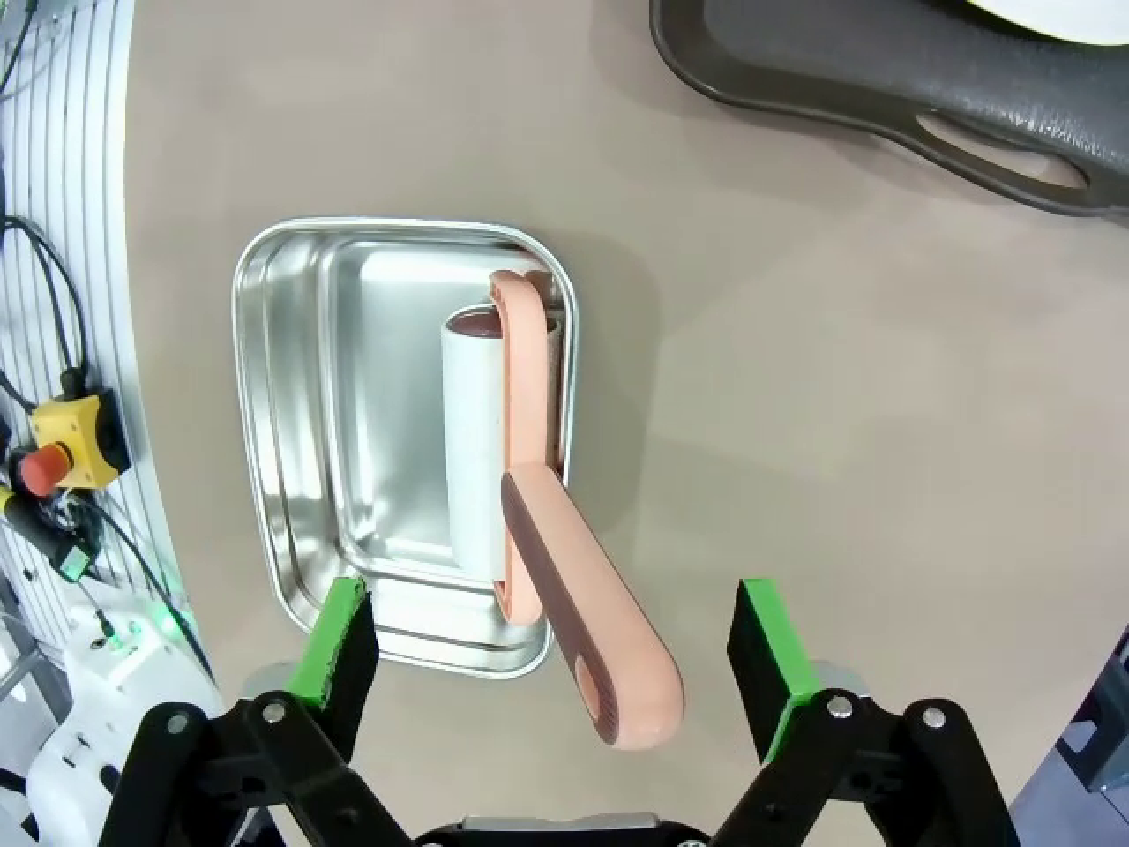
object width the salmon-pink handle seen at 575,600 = 2.1 cm
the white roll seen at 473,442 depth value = 22.9 cm
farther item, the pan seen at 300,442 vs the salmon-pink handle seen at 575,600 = the pan
